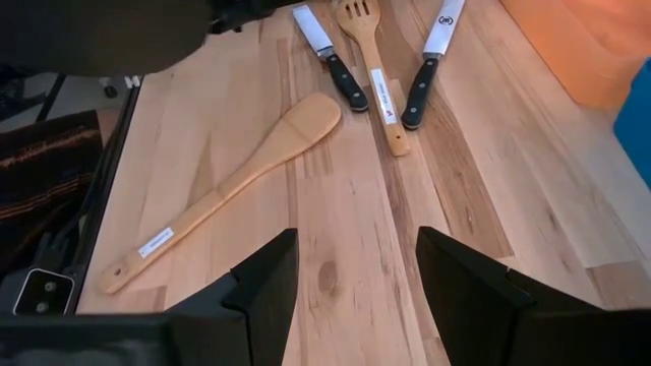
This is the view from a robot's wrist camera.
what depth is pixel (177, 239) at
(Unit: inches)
13.2in.
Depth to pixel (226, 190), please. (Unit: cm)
35.3cm.
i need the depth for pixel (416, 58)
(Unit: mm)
408mm.
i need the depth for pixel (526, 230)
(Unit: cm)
27.5cm.
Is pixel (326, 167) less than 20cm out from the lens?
No.
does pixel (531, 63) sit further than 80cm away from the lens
No.
